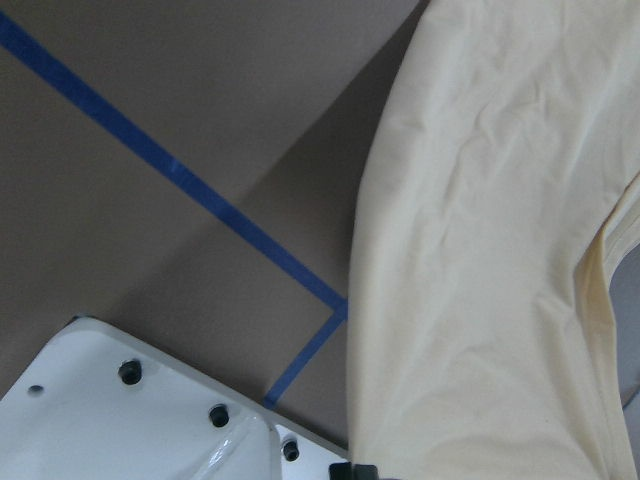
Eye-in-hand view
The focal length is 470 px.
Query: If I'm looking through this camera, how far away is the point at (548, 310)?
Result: Maybe 36.3cm.
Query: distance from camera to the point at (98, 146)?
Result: It's 21.1cm away.
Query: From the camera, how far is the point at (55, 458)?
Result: About 23.3cm.
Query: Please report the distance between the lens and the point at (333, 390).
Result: Estimated at 31.7cm.
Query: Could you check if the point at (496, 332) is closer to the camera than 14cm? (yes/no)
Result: no
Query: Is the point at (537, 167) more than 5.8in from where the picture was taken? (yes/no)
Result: yes
